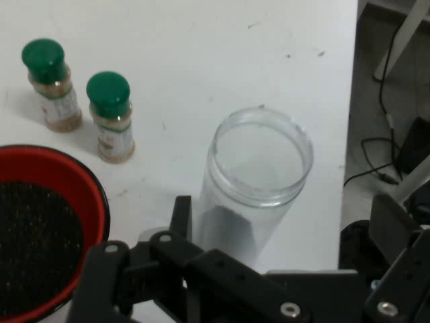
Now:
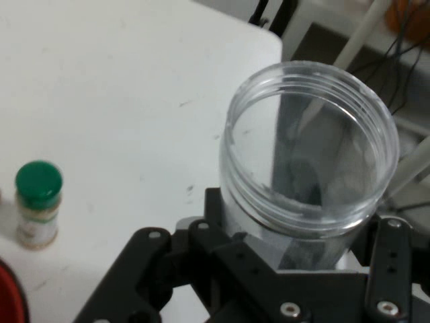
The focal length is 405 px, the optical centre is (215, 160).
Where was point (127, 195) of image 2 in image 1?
[197, 114]
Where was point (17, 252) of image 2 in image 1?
[101, 165]
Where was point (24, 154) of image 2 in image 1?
hidden
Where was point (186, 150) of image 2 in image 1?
[255, 70]
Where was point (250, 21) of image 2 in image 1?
out of view
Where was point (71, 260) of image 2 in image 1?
[148, 172]
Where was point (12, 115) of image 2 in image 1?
[89, 46]
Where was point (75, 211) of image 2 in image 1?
[150, 130]
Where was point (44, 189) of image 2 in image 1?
[113, 96]
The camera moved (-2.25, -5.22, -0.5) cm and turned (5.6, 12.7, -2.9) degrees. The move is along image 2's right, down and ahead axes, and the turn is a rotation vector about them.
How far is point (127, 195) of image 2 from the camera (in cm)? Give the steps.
Same point in image 1: (197, 114)
Lens distortion: small
Without the rotation = (197, 114) rotated by (-5.6, -12.7, 2.9) degrees = (106, 150)
Parallax in y = 150 - 195 = -45 px
Pixels from centre = 150 - 160 = -10 px
Depth = (focal length * move down - pixels from centre * move ahead) / parallax = (405 * (-5.22) - (-10) * (-0.5)) / (-45) = (-2114.1 - 5) / (-45) = -2119.1 / (-45) = 47.1 cm
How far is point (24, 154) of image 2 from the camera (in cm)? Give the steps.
Same point in image 1: hidden, so can't triangulate
Depth ~ 46.1 cm
